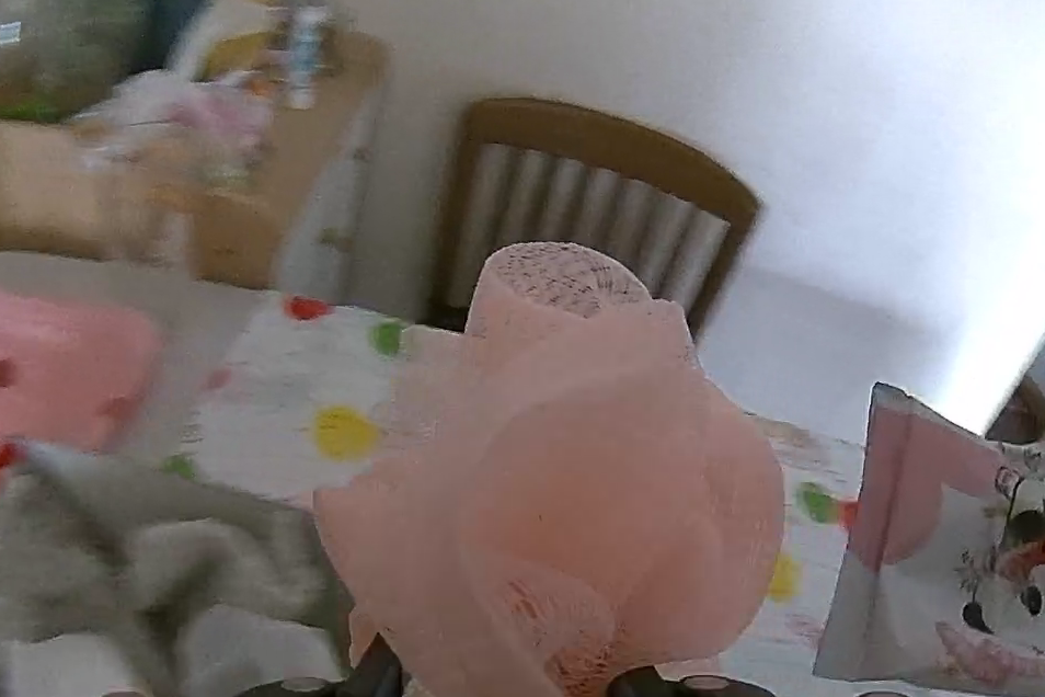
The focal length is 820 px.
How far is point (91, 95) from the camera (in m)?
0.64
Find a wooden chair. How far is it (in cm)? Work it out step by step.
Pixel: (600, 203)
Endpoints: (440, 204), (744, 248)
Apparent size = sqrt((744 - 440)^2 + (248 - 204)^2) = 307 px
Actual size: about 45.0 cm
Distance from the camera = focal length * actual size / apparent size = 820 * 45.0 / 307 = 120.2 cm
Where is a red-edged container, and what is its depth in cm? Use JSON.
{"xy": [129, 586], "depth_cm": 31.4}
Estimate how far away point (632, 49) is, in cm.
107.6
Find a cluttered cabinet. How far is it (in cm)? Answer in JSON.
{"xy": [151, 148], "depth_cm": 51.6}
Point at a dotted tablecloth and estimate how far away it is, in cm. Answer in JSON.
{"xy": [316, 389], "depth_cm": 54.0}
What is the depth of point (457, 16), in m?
1.05
